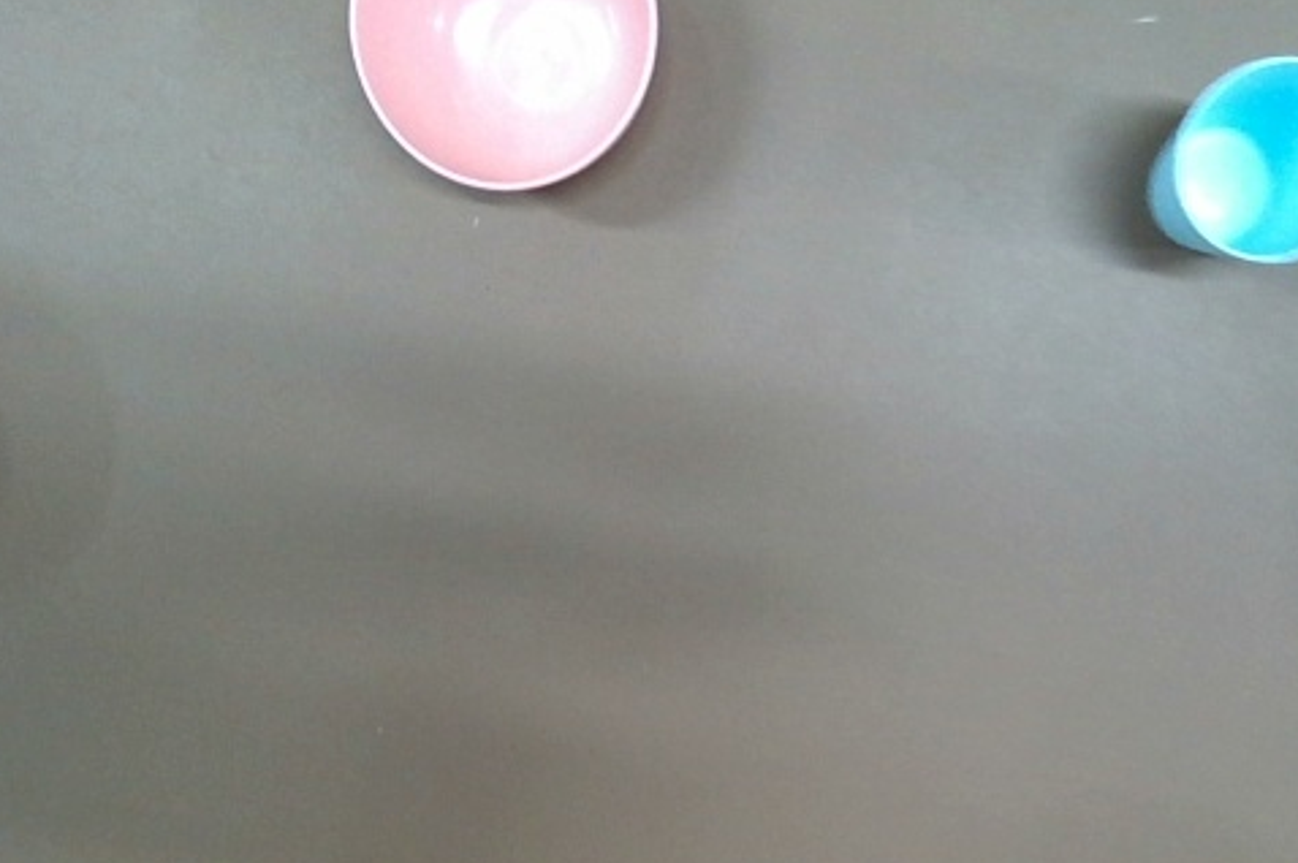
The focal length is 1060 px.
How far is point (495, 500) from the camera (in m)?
0.549
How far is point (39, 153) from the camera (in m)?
0.534
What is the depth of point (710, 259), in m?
0.516
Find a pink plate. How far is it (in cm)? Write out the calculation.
Location: (506, 17)
Edges: (354, 46), (655, 46)
Apparent span = 655 - 354 = 301 px
Physical span ≈ 13.4 cm
Depth = focal length · physical span / apparent span = 1060 · 13.4 / 301 = 47.2 cm
